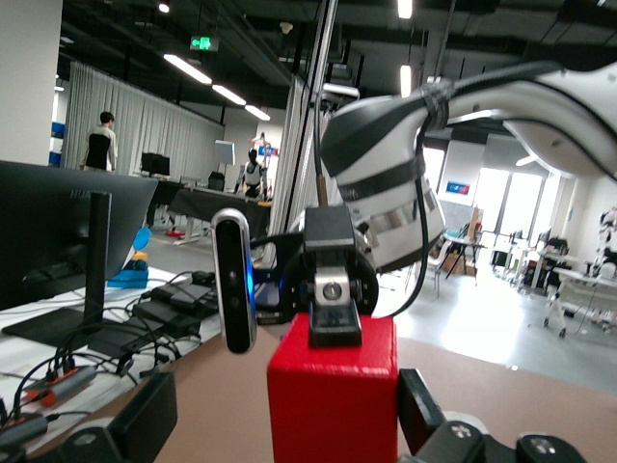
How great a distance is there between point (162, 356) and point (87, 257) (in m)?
0.288

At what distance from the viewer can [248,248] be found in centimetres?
31.7

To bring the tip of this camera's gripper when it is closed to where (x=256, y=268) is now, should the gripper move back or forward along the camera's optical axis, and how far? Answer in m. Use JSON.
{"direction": "forward", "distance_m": 0.171}

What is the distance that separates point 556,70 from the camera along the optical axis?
37.1 cm

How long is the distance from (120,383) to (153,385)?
0.684 metres

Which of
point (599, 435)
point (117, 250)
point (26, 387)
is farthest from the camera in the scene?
point (117, 250)

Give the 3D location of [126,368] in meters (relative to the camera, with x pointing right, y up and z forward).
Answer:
(-0.342, -0.246, 0.686)

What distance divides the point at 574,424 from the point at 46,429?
1.079m

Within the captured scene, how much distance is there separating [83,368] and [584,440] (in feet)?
3.472

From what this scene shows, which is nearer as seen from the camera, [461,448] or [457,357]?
[461,448]

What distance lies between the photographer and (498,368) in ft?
3.741

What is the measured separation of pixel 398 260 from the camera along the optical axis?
0.380 metres

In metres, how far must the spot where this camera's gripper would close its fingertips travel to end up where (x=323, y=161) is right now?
0.265

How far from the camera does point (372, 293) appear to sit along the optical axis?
24.1 cm

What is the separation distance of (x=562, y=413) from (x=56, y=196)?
1.284m

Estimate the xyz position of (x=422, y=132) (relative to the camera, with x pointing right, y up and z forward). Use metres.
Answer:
(0.110, 0.102, 0.370)

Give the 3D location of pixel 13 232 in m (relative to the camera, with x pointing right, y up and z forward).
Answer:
(-0.572, 0.006, 0.709)

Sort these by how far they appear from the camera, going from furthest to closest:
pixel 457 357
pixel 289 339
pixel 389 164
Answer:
pixel 457 357 → pixel 389 164 → pixel 289 339

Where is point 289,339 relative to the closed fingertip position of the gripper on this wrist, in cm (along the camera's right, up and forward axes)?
(0.0, 1.4, 0.9)

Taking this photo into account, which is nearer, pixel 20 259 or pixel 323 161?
pixel 323 161

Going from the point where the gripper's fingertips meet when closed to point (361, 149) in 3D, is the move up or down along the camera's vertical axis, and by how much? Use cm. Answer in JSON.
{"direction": "up", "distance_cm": 14.7}

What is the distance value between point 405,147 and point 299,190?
3.003ft

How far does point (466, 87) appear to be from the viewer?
376 millimetres

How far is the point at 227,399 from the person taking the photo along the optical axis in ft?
2.341

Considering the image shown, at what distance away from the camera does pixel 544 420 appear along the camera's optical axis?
87.8cm

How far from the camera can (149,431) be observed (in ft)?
0.414
